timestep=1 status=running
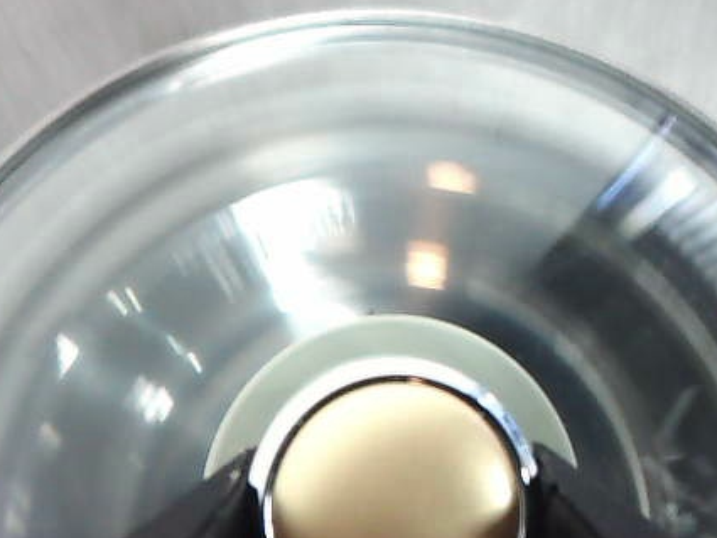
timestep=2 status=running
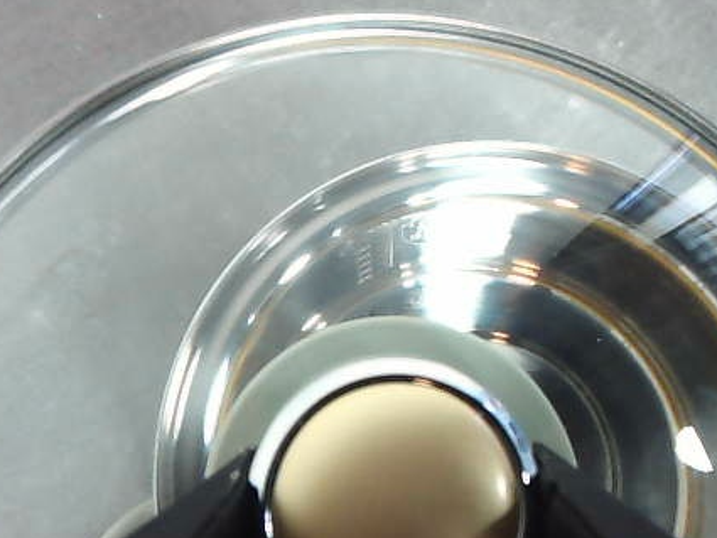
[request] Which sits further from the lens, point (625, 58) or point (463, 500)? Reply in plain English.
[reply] My answer is point (625, 58).
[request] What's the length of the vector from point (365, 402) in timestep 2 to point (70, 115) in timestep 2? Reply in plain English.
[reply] Best guess: 100 mm.
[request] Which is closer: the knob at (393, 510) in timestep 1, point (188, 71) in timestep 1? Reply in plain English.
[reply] The nearer one is the knob at (393, 510) in timestep 1.
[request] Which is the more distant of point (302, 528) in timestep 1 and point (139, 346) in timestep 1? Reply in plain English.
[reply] Point (139, 346) in timestep 1 is more distant.
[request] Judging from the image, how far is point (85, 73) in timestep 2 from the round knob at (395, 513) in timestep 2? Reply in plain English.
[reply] Close to 458 mm.
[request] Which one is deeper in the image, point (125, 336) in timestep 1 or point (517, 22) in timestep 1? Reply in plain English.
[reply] Point (517, 22) in timestep 1 sits farther back.
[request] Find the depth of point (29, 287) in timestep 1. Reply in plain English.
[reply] 168 mm or so.
